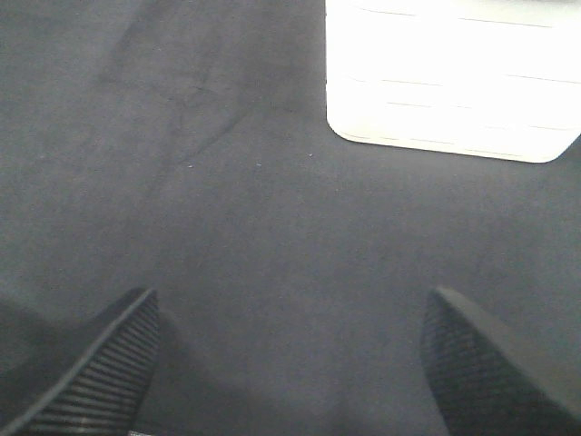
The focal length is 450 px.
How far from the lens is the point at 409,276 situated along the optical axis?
35.0 centimetres

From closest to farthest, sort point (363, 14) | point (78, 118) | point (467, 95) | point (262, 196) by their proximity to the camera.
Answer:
point (363, 14)
point (467, 95)
point (262, 196)
point (78, 118)

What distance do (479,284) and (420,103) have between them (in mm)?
147

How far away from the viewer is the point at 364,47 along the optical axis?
0.324 m

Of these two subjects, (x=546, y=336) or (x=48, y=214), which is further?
(x=48, y=214)

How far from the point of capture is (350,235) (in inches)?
14.58

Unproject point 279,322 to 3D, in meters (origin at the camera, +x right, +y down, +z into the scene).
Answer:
(-0.008, 0.089, 0.332)

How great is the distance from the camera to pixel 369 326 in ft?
1.082

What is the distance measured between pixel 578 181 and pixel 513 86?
0.129 m

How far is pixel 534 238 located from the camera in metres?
0.368

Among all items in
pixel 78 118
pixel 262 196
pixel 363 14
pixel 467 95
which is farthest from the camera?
pixel 78 118

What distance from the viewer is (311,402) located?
30.3cm

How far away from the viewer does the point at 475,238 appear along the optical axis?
368 mm

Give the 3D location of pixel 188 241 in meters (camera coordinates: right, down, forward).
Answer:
(-0.083, 0.032, 0.369)

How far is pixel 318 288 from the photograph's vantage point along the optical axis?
346 mm

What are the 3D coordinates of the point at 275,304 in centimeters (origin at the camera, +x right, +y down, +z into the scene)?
(-1.1, 7.7, 33.9)

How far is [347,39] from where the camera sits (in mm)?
325

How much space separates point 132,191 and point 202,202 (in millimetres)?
63

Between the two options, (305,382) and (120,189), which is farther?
(120,189)

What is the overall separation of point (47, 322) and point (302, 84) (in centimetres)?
31.3

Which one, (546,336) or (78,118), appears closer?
(546,336)

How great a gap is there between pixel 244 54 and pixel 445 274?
308 mm

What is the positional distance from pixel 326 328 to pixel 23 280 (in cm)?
23.5
